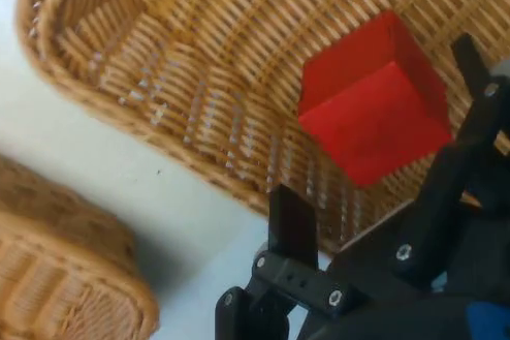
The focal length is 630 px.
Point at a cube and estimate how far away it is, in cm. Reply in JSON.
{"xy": [374, 97], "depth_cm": 26.4}
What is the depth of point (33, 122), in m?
0.36
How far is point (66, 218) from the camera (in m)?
0.37
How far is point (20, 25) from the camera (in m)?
0.25
